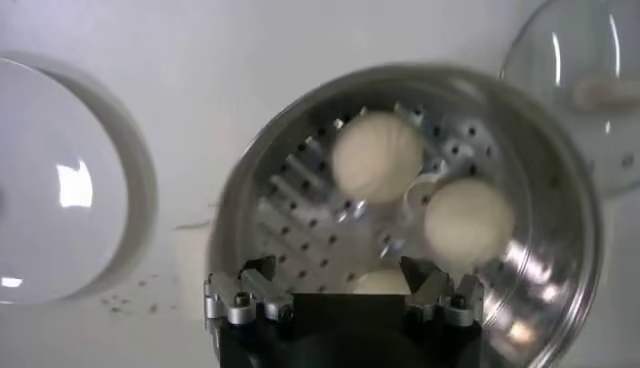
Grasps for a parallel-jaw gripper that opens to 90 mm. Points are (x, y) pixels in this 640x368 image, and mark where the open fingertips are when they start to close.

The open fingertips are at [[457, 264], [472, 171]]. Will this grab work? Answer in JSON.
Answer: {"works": true}

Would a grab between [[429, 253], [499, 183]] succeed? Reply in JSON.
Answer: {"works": true}

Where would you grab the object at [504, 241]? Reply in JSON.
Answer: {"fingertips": [[434, 258], [494, 179]]}

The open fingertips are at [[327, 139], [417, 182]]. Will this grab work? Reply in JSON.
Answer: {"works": true}

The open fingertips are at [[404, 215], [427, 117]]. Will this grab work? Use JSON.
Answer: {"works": false, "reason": "slips"}

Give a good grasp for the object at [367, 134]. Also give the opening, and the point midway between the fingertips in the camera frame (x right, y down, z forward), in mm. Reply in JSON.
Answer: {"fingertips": [[338, 123], [409, 191]], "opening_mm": 86, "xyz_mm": [44, -25, 283]}

